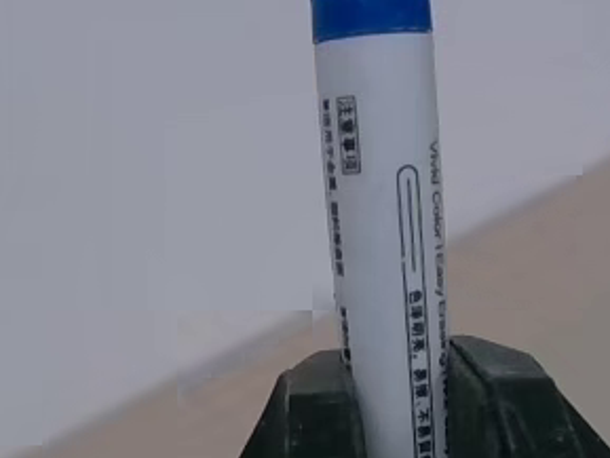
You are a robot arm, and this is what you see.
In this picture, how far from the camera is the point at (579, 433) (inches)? Estimated at 2.9 inches.
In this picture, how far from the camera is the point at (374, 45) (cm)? 8.7 centimeters.
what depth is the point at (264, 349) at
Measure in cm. Roughly 57.2 centimeters.
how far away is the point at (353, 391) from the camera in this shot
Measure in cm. It's about 8.8 centimeters away.
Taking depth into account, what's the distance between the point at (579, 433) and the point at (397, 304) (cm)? My estimate is 2.4 centimeters.
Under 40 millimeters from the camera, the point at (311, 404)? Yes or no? No
